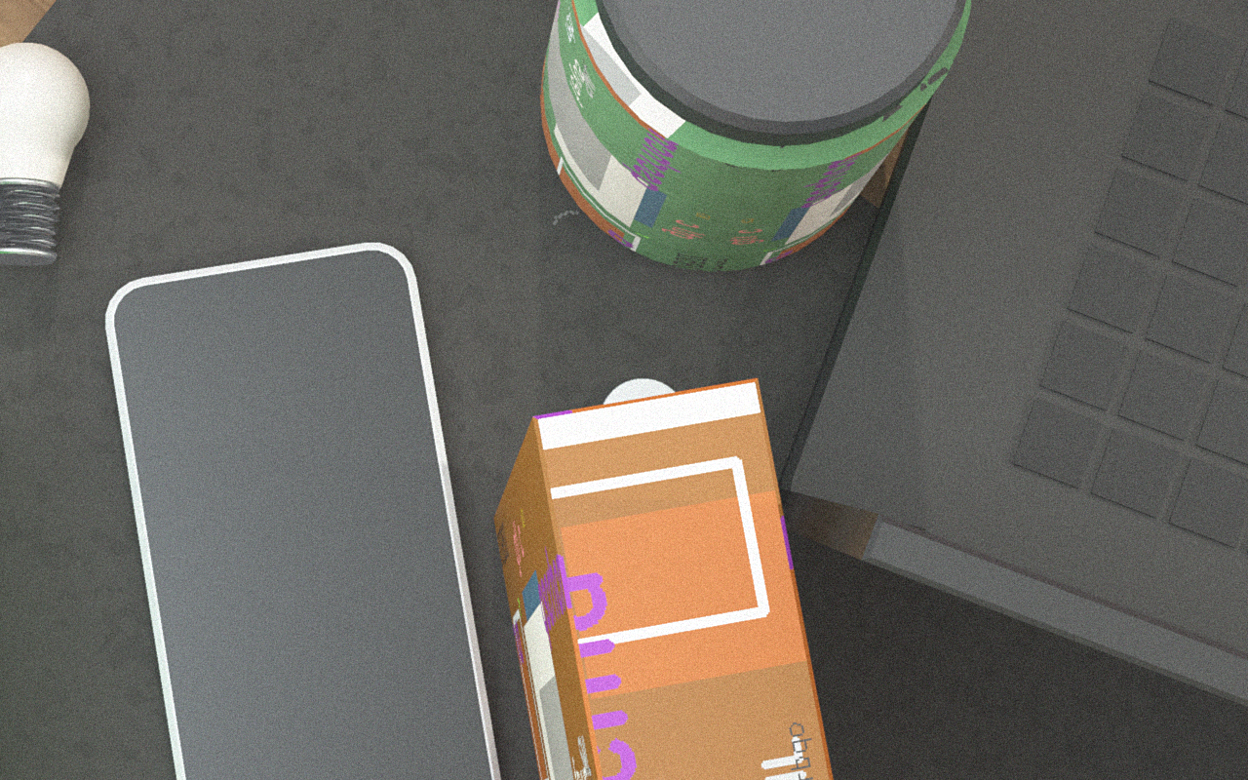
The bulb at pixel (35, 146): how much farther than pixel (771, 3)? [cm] 10.5 cm
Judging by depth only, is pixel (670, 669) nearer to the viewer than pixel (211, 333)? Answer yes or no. Yes
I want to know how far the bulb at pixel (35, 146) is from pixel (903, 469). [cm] 20.6 cm
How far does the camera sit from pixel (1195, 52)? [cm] 79.0 cm
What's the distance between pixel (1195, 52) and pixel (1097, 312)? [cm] 6.6 cm
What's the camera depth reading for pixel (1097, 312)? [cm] 78.0 cm
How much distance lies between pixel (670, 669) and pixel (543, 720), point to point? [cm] 12.7 cm
